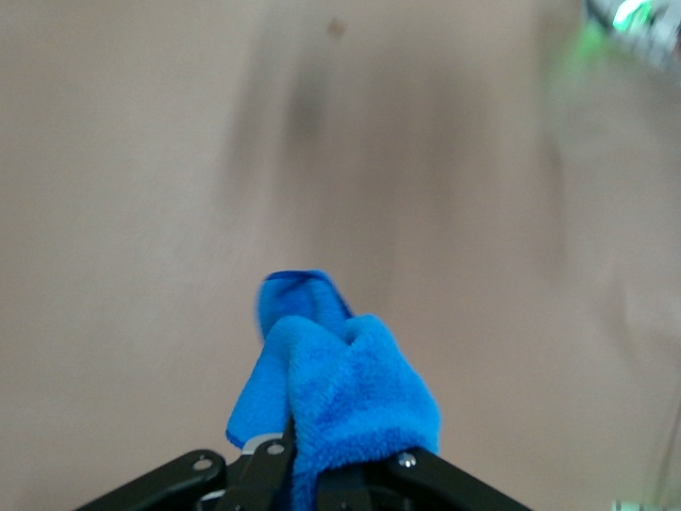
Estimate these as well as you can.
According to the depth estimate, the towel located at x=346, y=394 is 0.123m from the camera.
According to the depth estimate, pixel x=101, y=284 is 0.407m from the camera.
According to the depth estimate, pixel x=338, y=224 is 0.510m from the camera.
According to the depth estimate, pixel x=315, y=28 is 0.588m from the camera.
